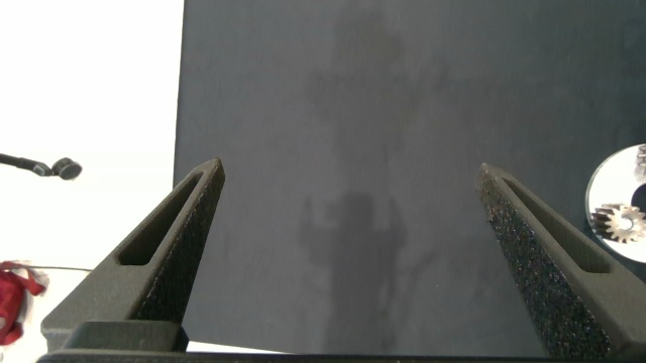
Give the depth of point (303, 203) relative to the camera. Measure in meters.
0.436 meters

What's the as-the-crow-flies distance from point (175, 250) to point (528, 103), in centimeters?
45.5 centimeters

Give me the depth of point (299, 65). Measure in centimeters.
44.0 centimeters

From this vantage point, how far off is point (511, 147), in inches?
16.1 inches

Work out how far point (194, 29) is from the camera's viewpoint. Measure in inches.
18.0 inches

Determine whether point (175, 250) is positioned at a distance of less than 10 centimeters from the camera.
yes

